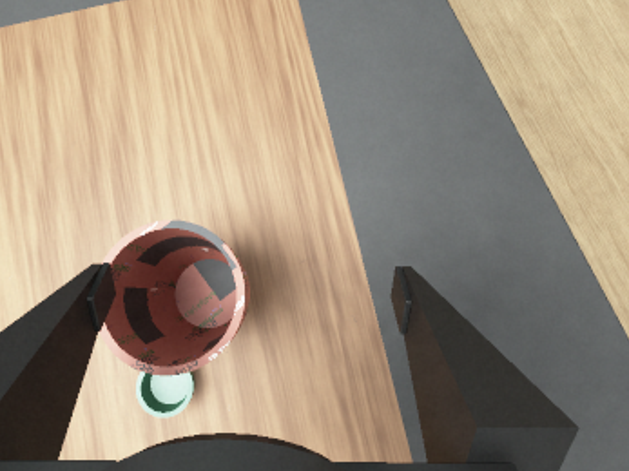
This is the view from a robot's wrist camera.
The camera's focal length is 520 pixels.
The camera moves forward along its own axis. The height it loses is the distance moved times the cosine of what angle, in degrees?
6
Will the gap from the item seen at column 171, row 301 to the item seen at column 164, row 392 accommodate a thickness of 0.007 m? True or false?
true
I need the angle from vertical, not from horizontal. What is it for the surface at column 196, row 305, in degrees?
90
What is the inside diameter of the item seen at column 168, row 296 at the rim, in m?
0.053
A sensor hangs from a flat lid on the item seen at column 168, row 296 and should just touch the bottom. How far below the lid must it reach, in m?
0.088
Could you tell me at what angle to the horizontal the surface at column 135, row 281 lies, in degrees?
86
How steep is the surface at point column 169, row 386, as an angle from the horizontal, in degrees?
0
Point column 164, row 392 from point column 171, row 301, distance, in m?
0.050
